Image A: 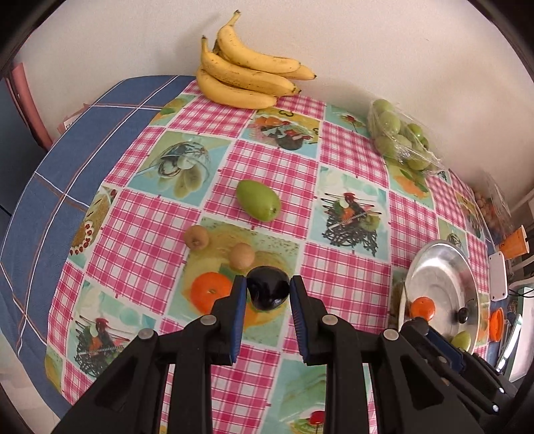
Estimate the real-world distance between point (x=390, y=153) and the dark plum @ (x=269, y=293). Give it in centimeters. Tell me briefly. Close to 33.5 cm.
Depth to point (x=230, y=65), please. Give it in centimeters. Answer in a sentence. It's about 26.9 cm away.
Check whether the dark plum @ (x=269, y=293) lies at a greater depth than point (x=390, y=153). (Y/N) N.
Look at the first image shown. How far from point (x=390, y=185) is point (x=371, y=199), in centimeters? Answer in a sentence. I'd say 6.0 cm.
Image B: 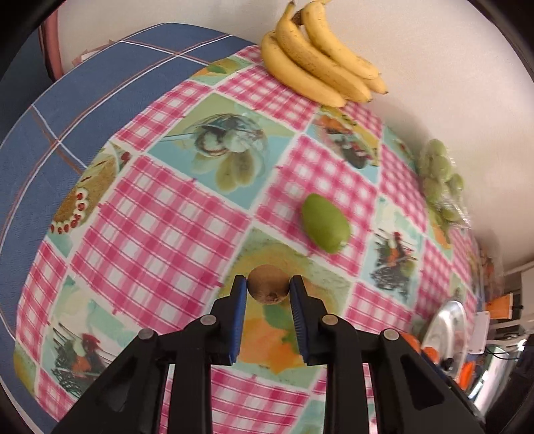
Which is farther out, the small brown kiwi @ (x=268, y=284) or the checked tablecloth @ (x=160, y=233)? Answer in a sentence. I think the checked tablecloth.
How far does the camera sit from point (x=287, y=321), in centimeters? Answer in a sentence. I'd estimate 16.1 cm.
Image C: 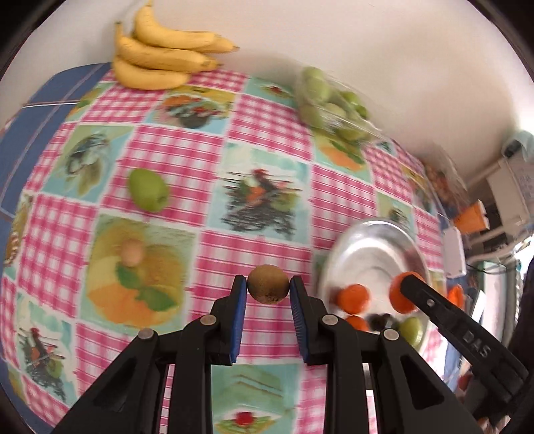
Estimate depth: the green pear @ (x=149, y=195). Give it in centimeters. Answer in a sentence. The depth is 16.4 cm.
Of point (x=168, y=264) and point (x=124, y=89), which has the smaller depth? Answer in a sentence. Point (x=168, y=264) sits closer.
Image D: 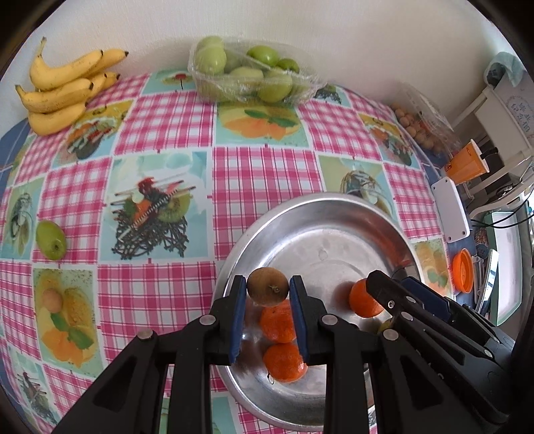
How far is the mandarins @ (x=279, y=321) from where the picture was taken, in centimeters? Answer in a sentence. It's 14.5 cm away.
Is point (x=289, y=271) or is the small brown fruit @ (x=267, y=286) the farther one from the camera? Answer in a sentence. The more distant is point (x=289, y=271).
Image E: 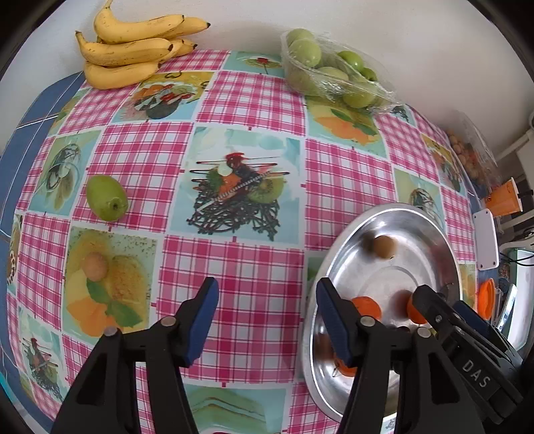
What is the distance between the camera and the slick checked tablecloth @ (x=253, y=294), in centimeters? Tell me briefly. About 16.4 cm from the camera.
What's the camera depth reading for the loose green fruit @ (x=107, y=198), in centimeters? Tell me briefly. About 13.2 cm from the camera.
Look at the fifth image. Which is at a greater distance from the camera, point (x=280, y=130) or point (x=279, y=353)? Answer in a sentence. Point (x=280, y=130) lies farther out.
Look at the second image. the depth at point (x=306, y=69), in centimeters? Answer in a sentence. It's about 23.0 cm away.
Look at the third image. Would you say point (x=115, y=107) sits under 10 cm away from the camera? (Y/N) N.
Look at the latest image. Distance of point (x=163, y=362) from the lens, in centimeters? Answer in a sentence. Point (x=163, y=362) sits about 5.1 cm away.
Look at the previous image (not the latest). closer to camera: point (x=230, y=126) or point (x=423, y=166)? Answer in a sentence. Point (x=230, y=126) is nearer.
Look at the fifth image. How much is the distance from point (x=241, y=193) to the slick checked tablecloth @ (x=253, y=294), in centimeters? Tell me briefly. About 9.0 cm.
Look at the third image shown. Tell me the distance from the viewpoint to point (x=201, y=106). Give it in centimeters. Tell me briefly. Maybe 25.5 cm.
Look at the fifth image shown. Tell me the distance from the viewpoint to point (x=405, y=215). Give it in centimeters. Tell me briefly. 17.9 cm or so.
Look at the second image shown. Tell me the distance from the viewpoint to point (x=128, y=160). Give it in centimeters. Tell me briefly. Roughly 15.4 cm.
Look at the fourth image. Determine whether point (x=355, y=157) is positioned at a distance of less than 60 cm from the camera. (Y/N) Y.
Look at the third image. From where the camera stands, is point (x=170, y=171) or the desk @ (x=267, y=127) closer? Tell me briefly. Should be point (x=170, y=171).
